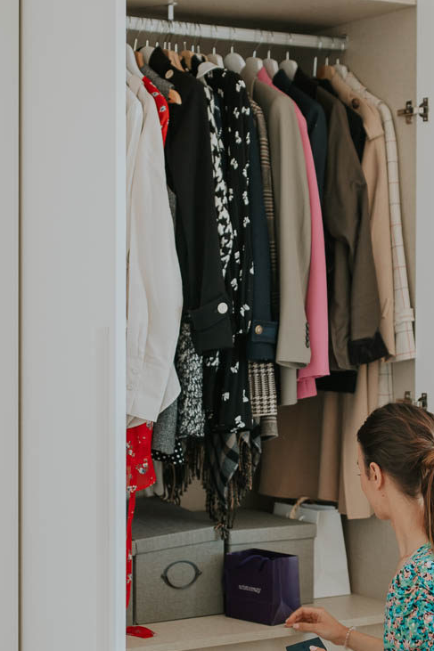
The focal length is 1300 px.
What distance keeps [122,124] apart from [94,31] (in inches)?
8.1

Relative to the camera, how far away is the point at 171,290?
9.36ft

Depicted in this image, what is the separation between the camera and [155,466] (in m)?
3.17

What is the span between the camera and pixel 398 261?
3280 millimetres

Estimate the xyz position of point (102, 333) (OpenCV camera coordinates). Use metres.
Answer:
(-0.21, 0.02, 2.37)

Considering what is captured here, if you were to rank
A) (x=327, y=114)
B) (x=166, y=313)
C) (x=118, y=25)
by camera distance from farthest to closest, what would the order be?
(x=327, y=114), (x=166, y=313), (x=118, y=25)

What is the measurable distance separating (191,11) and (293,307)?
832 mm

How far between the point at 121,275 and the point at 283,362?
876mm

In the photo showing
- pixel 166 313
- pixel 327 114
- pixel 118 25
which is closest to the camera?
pixel 118 25

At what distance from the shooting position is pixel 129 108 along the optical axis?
2860 mm

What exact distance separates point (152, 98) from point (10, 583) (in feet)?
3.61

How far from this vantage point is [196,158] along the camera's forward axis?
2.99 meters

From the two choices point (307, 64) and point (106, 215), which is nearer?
point (106, 215)

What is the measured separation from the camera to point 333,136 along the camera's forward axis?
10.8 ft

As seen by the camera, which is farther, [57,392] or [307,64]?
[307,64]

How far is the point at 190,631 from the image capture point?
3.04m

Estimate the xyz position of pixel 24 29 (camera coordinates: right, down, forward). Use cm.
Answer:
(-40, -62, 274)

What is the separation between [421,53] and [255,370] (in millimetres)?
910

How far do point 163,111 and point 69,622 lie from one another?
1.17 meters

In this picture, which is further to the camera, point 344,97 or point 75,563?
point 344,97

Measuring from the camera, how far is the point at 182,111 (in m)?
3.02

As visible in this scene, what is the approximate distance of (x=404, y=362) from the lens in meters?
3.33

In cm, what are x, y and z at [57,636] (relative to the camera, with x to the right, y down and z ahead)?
(-32, 62, 255)
